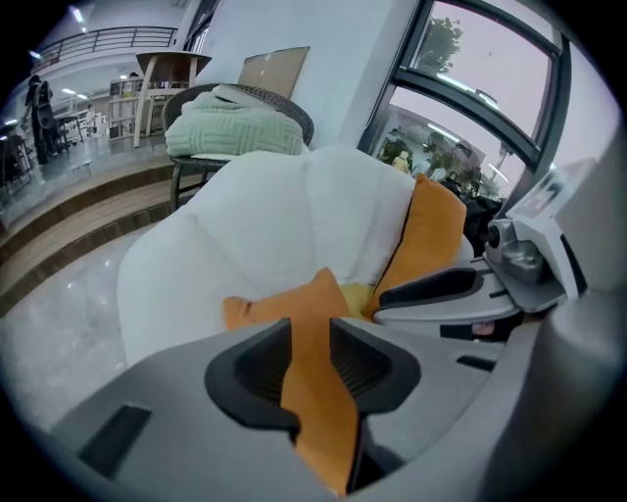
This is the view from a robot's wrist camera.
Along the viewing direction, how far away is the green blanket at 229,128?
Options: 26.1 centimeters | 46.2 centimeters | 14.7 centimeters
26.1 centimeters
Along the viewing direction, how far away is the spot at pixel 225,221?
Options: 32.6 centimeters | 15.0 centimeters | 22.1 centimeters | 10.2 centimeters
22.1 centimeters
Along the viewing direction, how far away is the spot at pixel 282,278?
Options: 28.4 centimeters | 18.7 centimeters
28.4 centimeters
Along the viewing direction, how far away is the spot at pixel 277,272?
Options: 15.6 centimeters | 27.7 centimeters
27.7 centimeters
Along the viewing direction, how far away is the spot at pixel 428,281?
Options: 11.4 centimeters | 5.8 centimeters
11.4 centimeters
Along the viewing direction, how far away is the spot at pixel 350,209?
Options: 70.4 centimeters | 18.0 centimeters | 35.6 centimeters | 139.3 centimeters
35.6 centimeters
